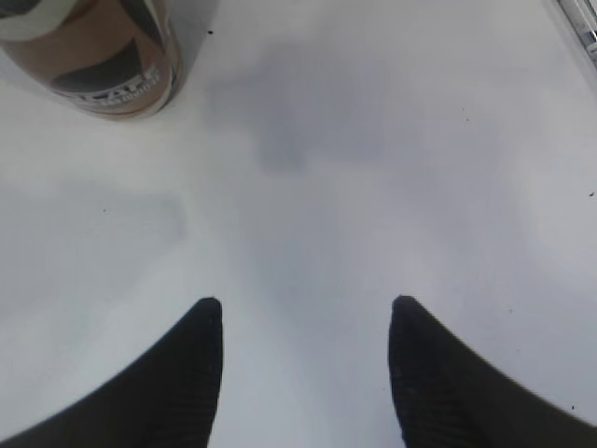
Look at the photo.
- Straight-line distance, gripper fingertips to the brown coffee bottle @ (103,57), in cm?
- 10.6 centimeters.
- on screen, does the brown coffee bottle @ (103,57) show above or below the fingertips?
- Above.
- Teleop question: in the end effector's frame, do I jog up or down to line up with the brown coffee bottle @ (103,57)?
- Up.
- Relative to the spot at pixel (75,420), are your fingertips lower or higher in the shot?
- Higher.
